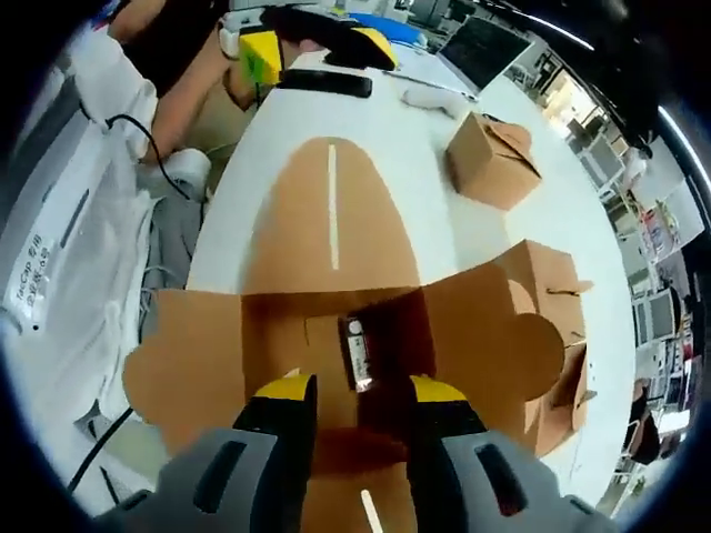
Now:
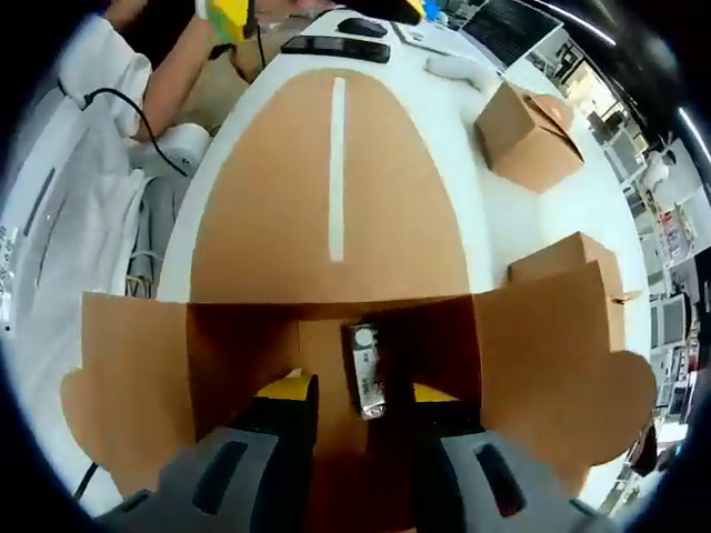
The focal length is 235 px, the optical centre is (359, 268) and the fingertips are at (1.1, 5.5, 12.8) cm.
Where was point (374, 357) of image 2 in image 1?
[363, 342]
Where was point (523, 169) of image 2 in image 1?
[490, 190]
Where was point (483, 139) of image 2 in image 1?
[453, 164]
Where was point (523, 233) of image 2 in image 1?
[490, 247]
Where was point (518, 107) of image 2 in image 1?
[480, 137]
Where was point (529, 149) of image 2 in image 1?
[491, 173]
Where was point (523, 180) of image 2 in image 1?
[491, 199]
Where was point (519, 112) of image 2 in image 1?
[480, 142]
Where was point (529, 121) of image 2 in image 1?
[488, 150]
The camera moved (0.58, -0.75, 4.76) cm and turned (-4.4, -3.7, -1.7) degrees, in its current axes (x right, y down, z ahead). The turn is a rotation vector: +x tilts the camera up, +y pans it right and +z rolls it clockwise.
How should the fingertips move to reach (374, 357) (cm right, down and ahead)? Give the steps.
Same point in image 1: (363, 342)
Lens distortion: small
With the camera's turn undone = (363, 342) rotated by (4.4, 3.7, 1.7) degrees = (376, 323)
Shift in y = 323 - 357 = -34 px
Pixels from centre = 323 - 268 = 55 px
Depth = (focal length · move down - pixels from centre · move ahead) / shift = (235 · (-0.75) - 55 · 4.76) / (-34) = (-176.25 - 261.8) / (-34) = -438.05 / (-34) = 12.9 cm
Right of the camera ≈ 0.9 cm
Down from the camera ≈ 5.2 cm
From the fingertips = (right, down, depth) - fingertips = (0.9, 5.2, 12.9) - (1.1, 5.5, 12.8) = (-0.2, -0.3, 0.1) cm
Is that point where the fingertips would close? yes
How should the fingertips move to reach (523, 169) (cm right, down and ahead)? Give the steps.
Same point in image 1: (490, 190)
Lens distortion: too large to triangulate
Estimated depth ≈ 19.0 cm
Right of the camera ≈ 17.7 cm
Down from the camera ≈ -10.7 cm
From the fingertips = (right, down, depth) - fingertips = (17.7, -10.7, 19.0) - (1.1, 5.5, 12.8) = (16.6, -16.2, 6.2) cm
Is that point where the fingertips would close? no
